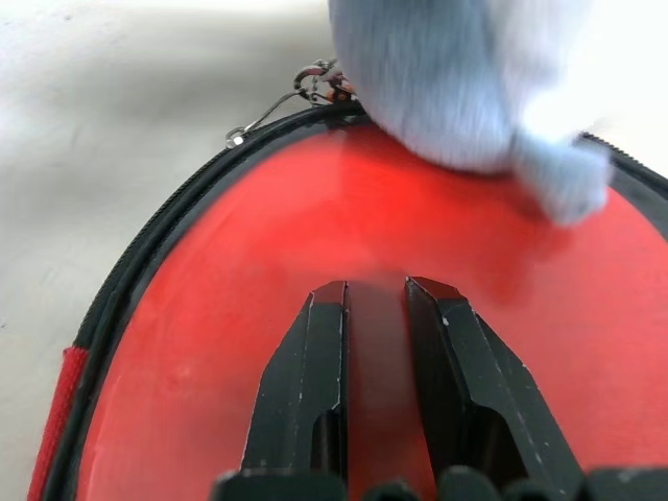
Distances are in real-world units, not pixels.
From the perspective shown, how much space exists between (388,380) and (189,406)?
0.044 meters

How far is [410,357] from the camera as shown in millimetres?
93

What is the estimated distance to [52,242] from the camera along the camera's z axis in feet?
0.423

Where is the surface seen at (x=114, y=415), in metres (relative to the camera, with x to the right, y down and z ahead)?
(-0.045, 0.035, 0.086)

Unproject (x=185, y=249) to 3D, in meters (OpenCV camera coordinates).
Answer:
(-0.037, 0.000, 0.107)

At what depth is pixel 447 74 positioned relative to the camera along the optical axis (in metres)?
0.098

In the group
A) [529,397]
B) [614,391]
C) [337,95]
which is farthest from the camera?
[337,95]

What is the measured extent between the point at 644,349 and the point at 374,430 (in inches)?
2.68

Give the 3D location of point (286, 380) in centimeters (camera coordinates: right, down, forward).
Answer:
(-0.7, 2.1, 6.7)

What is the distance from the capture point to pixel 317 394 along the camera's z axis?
0.064 metres

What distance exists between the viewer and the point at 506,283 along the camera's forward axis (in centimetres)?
10.4

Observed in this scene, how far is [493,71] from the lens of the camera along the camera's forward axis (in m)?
0.096

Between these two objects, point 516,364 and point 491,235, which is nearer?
point 516,364

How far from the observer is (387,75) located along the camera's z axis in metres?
0.103

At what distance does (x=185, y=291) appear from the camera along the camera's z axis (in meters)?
0.101

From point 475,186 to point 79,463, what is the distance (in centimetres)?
11.4

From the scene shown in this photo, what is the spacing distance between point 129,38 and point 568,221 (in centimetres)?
20.0

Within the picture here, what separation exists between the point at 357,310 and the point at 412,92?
0.185 ft

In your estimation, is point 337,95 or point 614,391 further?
point 337,95

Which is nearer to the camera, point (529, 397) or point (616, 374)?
point (529, 397)

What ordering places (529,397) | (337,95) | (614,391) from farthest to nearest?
(337,95)
(614,391)
(529,397)

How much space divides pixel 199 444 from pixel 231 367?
1.7 cm

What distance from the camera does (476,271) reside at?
0.105 meters
